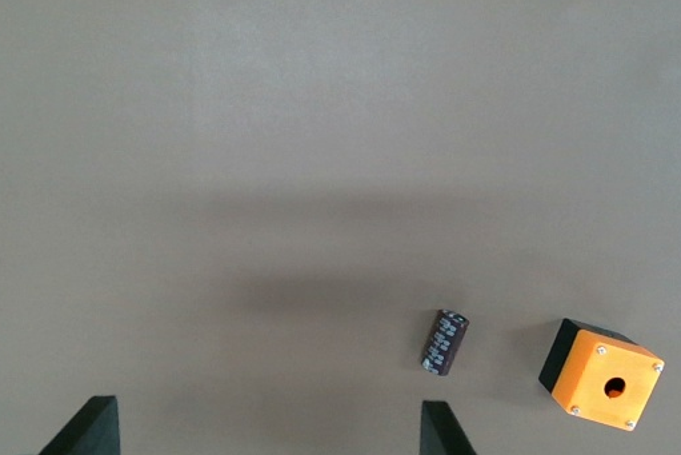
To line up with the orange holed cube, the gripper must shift right.
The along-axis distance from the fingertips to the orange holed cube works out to 31 centimetres.
